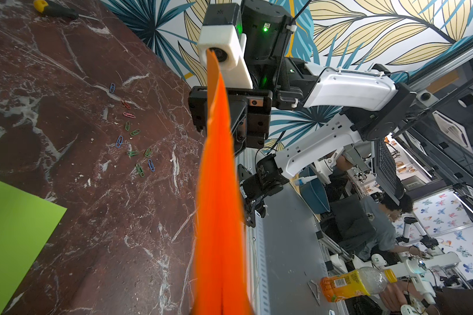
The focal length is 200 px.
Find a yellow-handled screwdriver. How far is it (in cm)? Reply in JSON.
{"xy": [46, 7], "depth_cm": 40.1}
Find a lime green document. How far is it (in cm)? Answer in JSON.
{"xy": [0, 224], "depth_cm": 21.8}
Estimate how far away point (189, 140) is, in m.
0.557
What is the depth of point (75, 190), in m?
0.289
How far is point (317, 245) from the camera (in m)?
0.805
